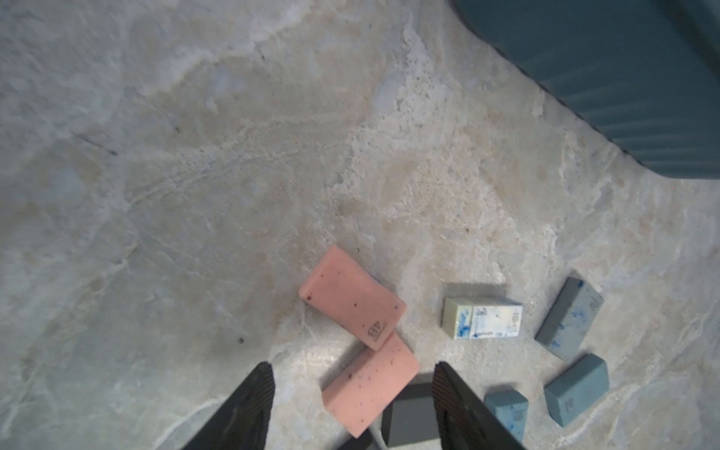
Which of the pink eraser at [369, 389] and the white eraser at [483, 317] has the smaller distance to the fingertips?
The pink eraser
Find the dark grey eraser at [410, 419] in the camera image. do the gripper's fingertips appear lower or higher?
Higher
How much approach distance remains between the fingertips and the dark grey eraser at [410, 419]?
Approx. 0.4 inches
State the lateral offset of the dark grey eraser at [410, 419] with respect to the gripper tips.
Right 1.1 inches
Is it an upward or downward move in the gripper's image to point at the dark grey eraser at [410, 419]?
Down
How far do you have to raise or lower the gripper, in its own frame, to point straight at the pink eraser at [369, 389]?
Down 1.1 inches
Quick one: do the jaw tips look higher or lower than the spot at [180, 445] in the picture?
Higher
